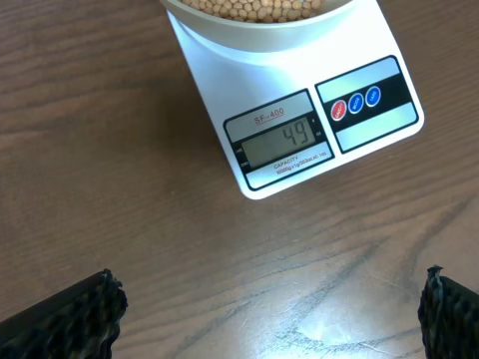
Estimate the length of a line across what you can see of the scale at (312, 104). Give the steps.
Real size ≈ 14.9 cm
Edge pixels: (208, 109), (391, 33)
Apparent size = sqrt((391 - 208)^2 + (109 - 33)^2) = 198 px
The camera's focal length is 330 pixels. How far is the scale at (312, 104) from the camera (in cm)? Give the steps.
Depth = focal length * real size / apparent size = 330 * 14.9 / 198 = 24.8 cm
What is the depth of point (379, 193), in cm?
25.3
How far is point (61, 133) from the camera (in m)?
0.244
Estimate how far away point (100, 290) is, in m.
0.088
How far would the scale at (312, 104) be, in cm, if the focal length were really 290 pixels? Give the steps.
Depth = focal length * real size / apparent size = 290 * 14.9 / 198 = 21.8 cm
